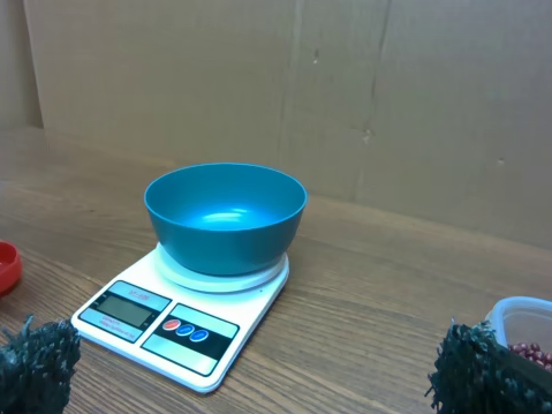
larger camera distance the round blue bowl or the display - The round blue bowl
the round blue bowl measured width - 136 mm
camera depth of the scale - 338 mm
